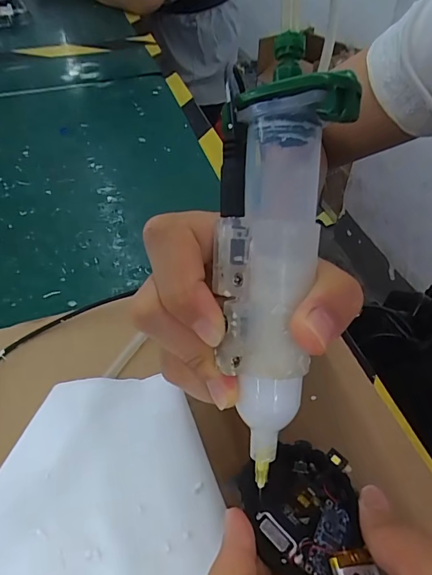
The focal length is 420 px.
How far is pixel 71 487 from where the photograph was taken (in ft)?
0.616

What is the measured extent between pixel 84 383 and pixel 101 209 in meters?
0.168

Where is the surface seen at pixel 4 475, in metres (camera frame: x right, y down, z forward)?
(-0.095, 0.085, 0.190)

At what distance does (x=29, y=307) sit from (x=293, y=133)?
210 millimetres

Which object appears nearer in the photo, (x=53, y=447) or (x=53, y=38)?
(x=53, y=447)

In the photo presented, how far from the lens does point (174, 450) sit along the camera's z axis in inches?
7.82

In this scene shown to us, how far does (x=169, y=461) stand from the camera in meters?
0.196

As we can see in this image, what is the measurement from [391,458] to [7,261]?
10.85 inches

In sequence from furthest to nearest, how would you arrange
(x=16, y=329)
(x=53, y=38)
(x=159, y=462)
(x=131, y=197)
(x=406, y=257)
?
(x=406, y=257)
(x=53, y=38)
(x=131, y=197)
(x=16, y=329)
(x=159, y=462)

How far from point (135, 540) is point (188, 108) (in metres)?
0.419

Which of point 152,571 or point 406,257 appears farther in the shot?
point 406,257

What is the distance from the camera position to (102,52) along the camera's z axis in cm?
56.6

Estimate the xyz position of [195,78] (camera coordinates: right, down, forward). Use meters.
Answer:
(-0.044, -0.443, 0.892)

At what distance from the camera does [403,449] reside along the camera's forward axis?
211mm

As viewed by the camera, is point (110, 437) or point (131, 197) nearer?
point (110, 437)

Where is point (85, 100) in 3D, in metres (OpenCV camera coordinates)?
(-0.144, -0.208, 0.467)

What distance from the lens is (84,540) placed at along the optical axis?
0.177 metres

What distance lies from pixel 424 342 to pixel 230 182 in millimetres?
296

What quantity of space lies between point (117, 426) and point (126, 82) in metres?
0.430

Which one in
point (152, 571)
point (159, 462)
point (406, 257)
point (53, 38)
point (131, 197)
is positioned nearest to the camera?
point (152, 571)

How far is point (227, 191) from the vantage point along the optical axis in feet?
0.456

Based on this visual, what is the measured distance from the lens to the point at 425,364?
349 mm

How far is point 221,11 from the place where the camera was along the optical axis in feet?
2.875
